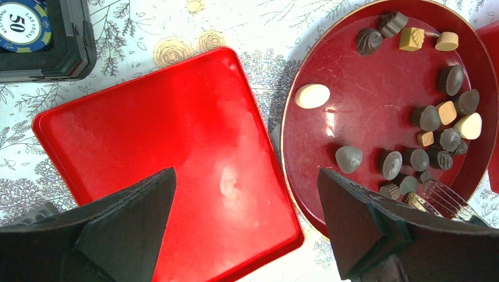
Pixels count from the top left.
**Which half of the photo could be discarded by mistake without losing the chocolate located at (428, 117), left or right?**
left

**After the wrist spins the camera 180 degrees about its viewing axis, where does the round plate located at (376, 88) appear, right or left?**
left

